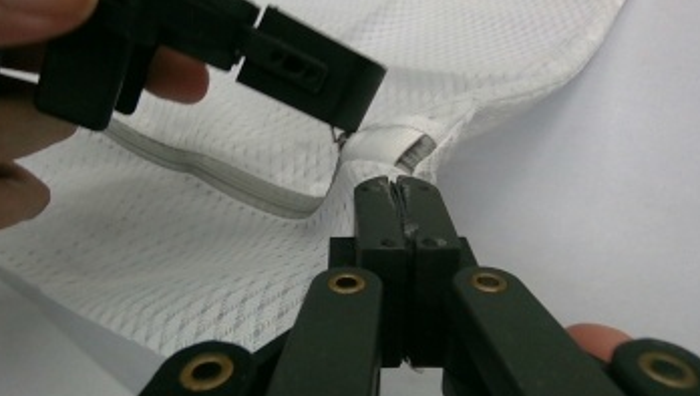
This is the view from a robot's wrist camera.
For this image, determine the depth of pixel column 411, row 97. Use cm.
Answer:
23.6 cm or so.
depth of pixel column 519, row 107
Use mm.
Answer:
206 mm.
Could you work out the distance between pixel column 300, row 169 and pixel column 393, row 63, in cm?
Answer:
~10.0 cm
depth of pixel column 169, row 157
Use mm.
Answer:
I'd estimate 225 mm.
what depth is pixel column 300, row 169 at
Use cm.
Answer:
Roughly 20.4 cm from the viewpoint.
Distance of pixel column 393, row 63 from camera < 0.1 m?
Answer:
no
